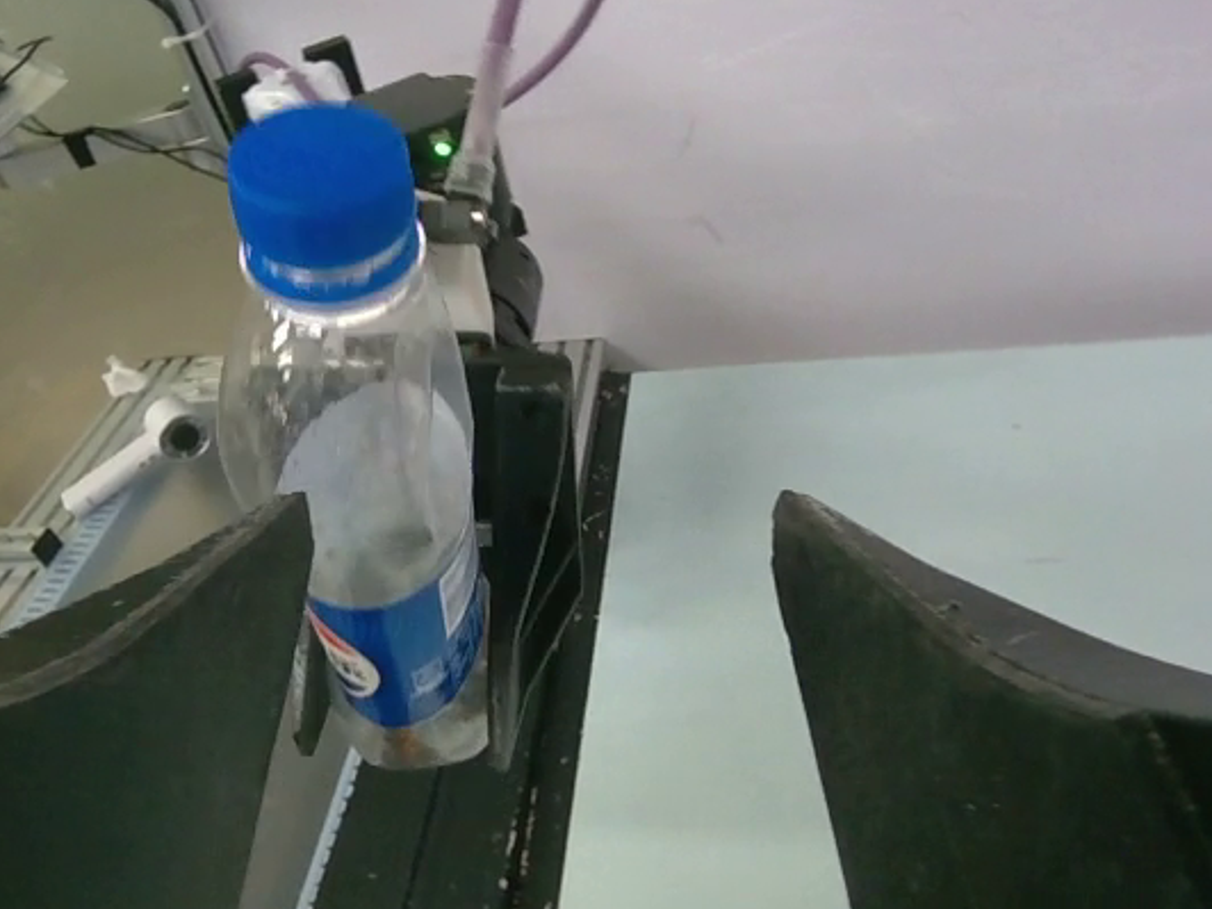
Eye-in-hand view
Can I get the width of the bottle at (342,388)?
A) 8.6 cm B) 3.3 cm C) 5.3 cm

C

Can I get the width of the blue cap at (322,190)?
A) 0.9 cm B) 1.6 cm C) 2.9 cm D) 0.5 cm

C

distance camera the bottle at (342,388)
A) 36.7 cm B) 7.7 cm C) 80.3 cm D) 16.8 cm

D

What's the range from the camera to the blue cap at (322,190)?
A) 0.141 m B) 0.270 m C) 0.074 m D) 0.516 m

A

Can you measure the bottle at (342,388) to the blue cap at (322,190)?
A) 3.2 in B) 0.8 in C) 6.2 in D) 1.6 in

D

